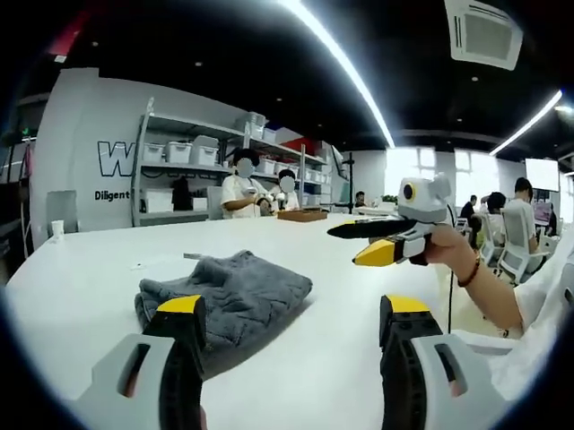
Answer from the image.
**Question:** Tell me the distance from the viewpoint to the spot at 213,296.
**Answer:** 217 mm, roughly.

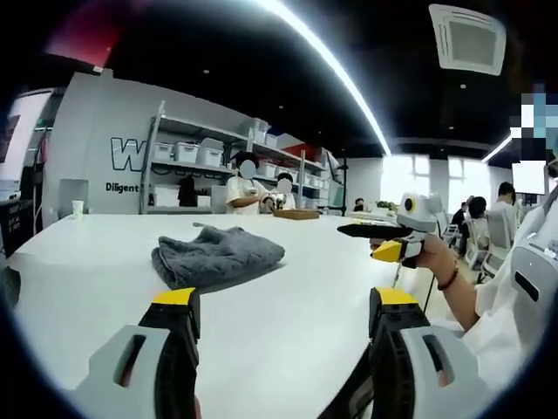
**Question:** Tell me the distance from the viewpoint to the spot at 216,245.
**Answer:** 339 mm, roughly.

